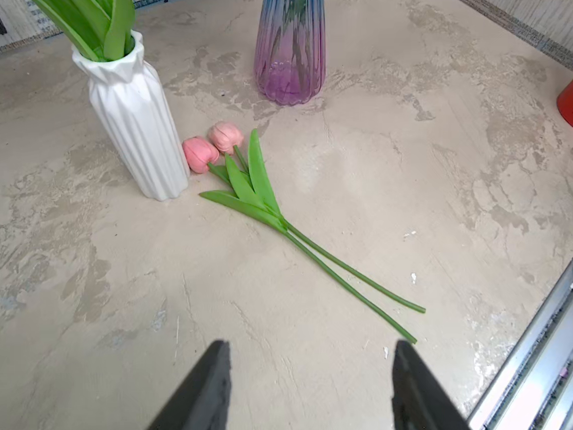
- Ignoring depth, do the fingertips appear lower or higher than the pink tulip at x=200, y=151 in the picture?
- Lower.
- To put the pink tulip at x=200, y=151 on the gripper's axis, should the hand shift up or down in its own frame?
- Down.
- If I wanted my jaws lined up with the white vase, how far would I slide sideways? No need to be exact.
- Left: 6 inches.
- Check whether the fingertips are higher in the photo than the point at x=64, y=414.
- Yes.
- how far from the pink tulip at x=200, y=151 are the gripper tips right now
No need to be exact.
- 13 inches.
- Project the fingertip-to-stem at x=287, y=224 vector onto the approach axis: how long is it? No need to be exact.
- 10 inches.
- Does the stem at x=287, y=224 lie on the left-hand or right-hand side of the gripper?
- Left.
